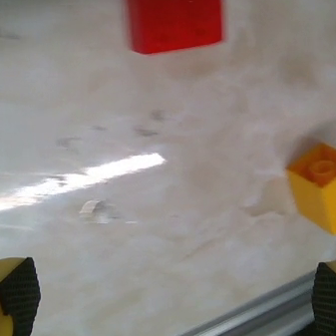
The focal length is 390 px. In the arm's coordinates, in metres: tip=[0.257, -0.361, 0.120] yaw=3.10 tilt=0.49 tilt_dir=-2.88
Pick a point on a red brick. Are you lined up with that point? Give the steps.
Red brick: at (171, 10)
Spot straight below the gripper: (74, 149)
Offset right in the image ≈ 0.040 m
Offset up in the image ≈ 0.061 m
Image right, in the arm's axes = (cos(yaw), sin(yaw)) = (cos(3.10), sin(3.10)) = (-0.999, 0.042)
Image up, in the arm's axes = (-sin(yaw), cos(yaw)) = (-0.042, -0.999)
Move = offset right × image right + offset up × image up = 0.040 × (-0.999, 0.042) + 0.061 × (-0.042, -0.999) = (-0.043, -0.059) m
Target = tip + move = (0.257, -0.361) + (-0.043, -0.059) = (0.214, -0.420) m
Length of the move = √((-0.043)² + (-0.059)²) = 0.073 m
Lined up (within 0.02 m)? 0.073 ≥ 0.02, so no
